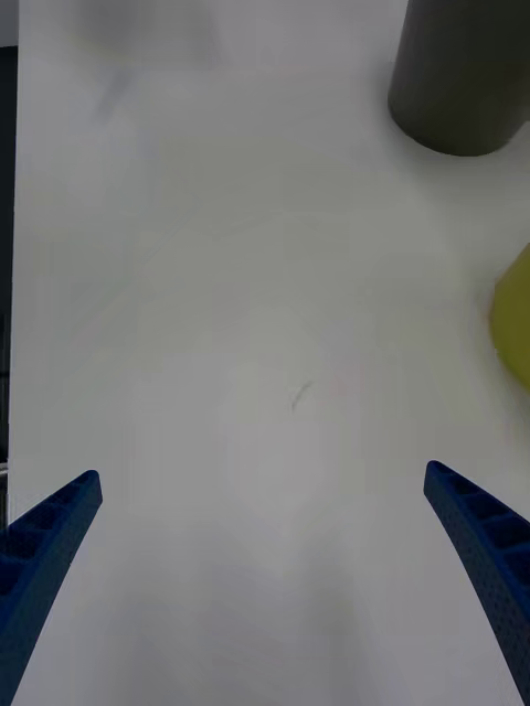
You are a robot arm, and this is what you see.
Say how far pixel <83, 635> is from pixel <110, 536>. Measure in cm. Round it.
6

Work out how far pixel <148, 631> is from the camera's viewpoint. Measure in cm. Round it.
29

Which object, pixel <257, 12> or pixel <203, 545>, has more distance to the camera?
pixel <257, 12>

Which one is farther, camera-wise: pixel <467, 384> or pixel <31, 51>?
pixel <31, 51>

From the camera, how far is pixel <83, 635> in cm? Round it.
29

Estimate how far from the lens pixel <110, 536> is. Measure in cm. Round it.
32

